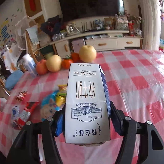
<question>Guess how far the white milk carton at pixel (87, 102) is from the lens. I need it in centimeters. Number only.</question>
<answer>9.4</answer>
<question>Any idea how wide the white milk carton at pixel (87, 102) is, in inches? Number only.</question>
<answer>2.2</answer>
